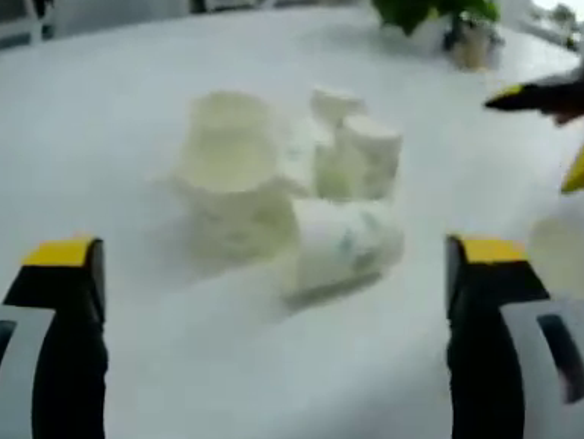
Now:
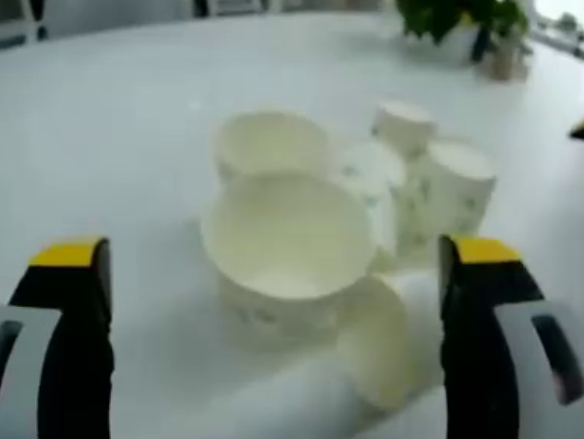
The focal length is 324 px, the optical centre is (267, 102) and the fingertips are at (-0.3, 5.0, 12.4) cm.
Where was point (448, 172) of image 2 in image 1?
[355, 133]
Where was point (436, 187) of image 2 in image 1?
[347, 145]
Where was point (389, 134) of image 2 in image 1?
[321, 109]
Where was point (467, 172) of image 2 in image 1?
[372, 133]
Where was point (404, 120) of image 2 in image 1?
[335, 99]
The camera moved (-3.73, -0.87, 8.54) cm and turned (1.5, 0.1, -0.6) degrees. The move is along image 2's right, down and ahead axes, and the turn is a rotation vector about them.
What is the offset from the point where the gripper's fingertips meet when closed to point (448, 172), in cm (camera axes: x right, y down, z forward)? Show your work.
In image 1: (355, 133)
Lens distortion: too large to triangulate
Depth by eye ≈ 16.9 cm
Right of the camera ≈ 10.8 cm
Down from the camera ≈ 4.2 cm
Offset = (right, down, depth) − fingertips = (10.8, 4.2, 16.9) − (-0.3, 5.0, 12.4) = (11.1, -0.8, 4.5) cm
Is that point where the fingertips would close? no
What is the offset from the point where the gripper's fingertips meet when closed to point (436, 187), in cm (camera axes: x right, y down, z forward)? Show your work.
In image 1: (347, 145)
Lens distortion: too large to triangulate
Depth by eye ≈ 17.4 cm
Right of the camera ≈ 10.3 cm
Down from the camera ≈ 5.2 cm
Offset = (right, down, depth) − fingertips = (10.3, 5.2, 17.4) − (-0.3, 5.0, 12.4) = (10.6, 0.2, 5.0) cm
Is that point where the fingertips would close? no
